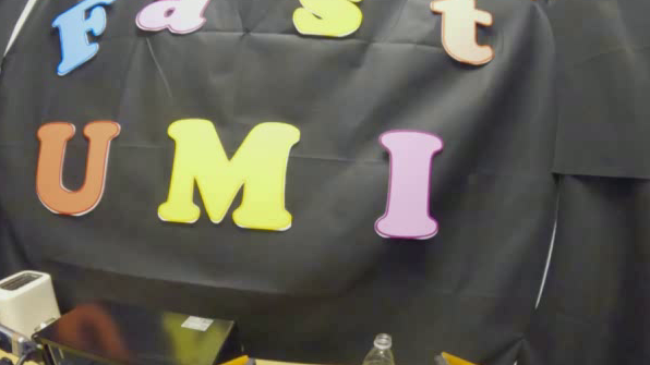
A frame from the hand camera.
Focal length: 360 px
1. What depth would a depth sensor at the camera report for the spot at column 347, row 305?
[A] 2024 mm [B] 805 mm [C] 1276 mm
[B] 805 mm
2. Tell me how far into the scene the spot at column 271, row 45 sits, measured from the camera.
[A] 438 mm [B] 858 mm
[B] 858 mm
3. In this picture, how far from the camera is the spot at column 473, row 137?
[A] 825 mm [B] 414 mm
[A] 825 mm
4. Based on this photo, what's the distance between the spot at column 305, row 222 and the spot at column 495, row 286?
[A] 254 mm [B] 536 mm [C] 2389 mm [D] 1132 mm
[B] 536 mm
